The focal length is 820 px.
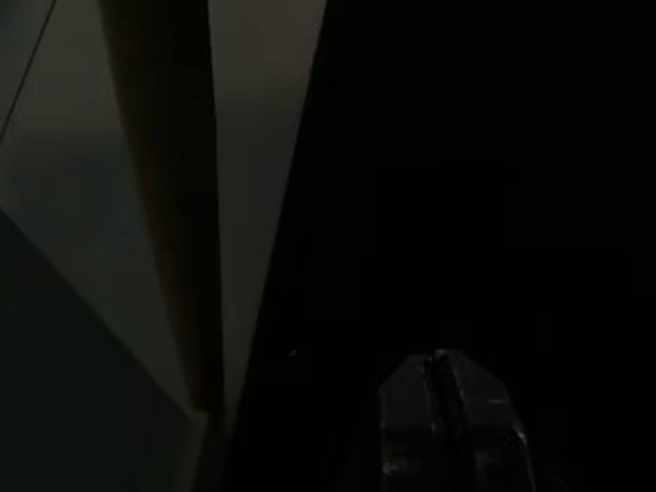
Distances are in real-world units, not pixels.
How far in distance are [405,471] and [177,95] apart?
37.3cm

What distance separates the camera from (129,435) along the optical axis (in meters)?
0.525

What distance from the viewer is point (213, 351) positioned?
64.2 centimetres

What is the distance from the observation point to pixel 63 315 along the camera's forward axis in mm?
412

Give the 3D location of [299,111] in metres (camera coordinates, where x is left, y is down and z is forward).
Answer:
(0.031, -0.145, 0.893)

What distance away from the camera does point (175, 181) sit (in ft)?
1.560

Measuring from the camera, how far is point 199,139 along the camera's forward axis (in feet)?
1.507

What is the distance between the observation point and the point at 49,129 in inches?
36.13

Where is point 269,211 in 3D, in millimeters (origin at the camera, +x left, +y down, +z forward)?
(60, -35, 846)

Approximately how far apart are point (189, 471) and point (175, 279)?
0.604 feet

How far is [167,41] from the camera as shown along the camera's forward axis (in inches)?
15.68

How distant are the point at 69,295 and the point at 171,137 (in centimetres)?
10.0

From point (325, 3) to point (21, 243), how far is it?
66.6 centimetres

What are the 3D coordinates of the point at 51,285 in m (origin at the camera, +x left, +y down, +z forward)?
(0.131, 0.019, 0.396)

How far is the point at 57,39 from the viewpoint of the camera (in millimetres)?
966

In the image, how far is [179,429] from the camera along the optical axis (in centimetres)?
62.9

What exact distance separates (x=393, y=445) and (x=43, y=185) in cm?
86.8
